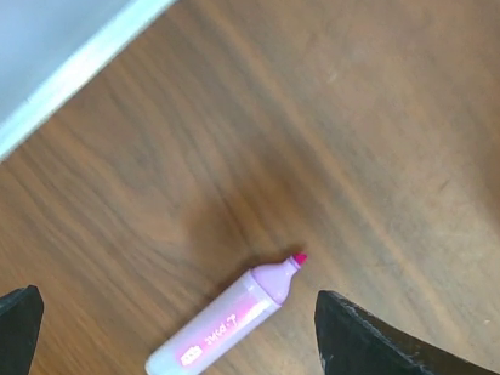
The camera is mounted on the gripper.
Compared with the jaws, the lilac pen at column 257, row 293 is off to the right.
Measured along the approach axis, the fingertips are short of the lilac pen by 47 millimetres.
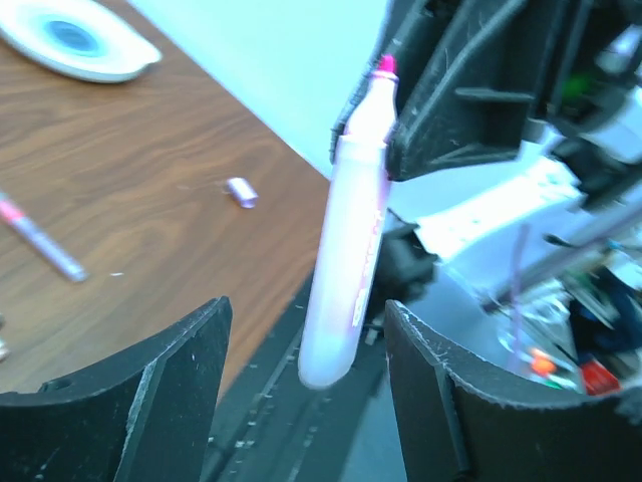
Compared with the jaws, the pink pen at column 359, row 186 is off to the right.
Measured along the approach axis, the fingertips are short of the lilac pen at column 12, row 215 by 181 millimetres.
